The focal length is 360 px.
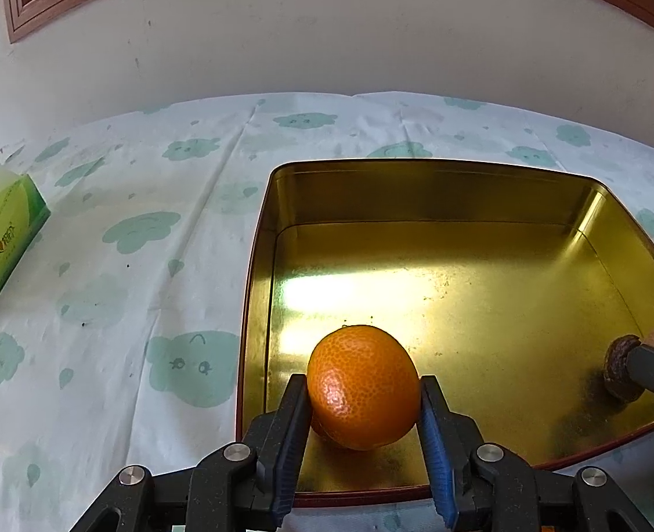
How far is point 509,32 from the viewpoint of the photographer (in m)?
0.42

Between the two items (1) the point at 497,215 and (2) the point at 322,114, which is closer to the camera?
(1) the point at 497,215

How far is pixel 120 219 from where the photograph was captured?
261 millimetres

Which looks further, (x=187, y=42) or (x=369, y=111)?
(x=187, y=42)

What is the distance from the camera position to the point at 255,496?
0.209ft

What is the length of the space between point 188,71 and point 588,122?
717 mm

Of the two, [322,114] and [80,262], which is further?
[322,114]

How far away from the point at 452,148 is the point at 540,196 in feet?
0.42

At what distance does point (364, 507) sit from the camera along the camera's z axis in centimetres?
12.2

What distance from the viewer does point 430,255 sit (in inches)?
8.62

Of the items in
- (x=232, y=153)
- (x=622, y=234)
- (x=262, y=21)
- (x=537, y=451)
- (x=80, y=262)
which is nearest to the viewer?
(x=537, y=451)

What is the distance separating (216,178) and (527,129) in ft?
1.18

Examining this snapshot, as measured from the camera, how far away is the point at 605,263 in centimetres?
20.7

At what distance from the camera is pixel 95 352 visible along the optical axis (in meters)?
0.17

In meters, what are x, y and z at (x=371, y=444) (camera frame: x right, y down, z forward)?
(0.012, 0.052, 0.096)

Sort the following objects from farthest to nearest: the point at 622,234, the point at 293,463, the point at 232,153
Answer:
the point at 232,153 → the point at 622,234 → the point at 293,463

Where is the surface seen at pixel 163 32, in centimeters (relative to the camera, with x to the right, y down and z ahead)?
(-28.2, -39.3, 46.0)

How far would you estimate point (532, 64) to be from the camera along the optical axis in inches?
17.70

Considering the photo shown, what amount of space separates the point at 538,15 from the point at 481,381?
0.57 metres

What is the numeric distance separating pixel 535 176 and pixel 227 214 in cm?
21.8

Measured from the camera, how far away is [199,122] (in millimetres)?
378

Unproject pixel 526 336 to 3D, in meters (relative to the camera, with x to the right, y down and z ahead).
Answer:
(0.111, 0.038, 0.174)

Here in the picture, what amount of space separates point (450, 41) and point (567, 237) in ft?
1.30
